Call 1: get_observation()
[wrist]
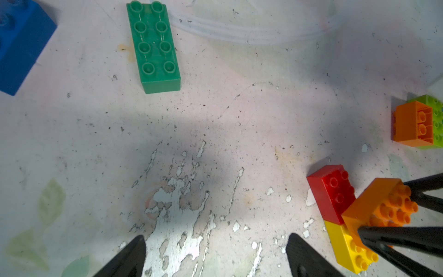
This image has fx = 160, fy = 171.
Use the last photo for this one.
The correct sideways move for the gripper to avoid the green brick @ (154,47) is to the right.
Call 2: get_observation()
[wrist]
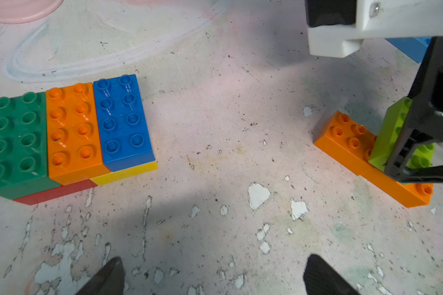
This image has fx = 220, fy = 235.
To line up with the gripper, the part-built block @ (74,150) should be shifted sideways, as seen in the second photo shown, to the right.
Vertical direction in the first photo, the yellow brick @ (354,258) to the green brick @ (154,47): up.
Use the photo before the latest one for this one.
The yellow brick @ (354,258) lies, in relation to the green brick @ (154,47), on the right side of it in the image.
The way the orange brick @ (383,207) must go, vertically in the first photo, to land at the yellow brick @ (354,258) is down.
